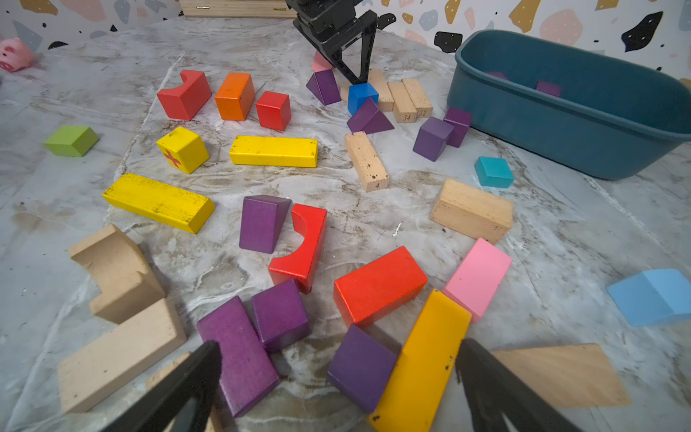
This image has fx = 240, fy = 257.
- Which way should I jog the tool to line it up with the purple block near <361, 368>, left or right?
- right
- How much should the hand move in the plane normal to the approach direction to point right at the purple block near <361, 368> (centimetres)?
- 1.0 centimetres right, 4.1 centimetres down
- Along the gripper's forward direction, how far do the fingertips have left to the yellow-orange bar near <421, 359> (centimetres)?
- 3.3 centimetres
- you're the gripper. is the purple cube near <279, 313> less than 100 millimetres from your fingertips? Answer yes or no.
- yes
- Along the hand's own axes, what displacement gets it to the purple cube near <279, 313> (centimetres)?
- 3.8 centimetres left, 2.8 centimetres down, 4.4 centimetres forward
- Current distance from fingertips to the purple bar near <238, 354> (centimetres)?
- 8.5 centimetres
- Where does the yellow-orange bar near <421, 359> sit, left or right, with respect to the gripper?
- right
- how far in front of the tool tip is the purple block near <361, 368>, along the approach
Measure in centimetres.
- 2.0 centimetres
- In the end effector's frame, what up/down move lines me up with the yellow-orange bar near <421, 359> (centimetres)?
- 5.2 centimetres down
